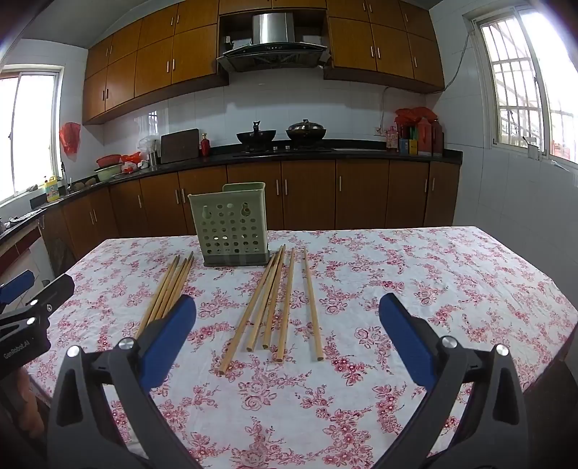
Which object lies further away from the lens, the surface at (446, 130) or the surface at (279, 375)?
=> surface at (446, 130)
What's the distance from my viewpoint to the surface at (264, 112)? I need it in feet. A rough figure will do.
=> 6
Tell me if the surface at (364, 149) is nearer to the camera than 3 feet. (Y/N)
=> N.
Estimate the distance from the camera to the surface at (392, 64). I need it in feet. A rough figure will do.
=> 4
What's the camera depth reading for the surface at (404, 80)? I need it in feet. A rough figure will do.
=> 5
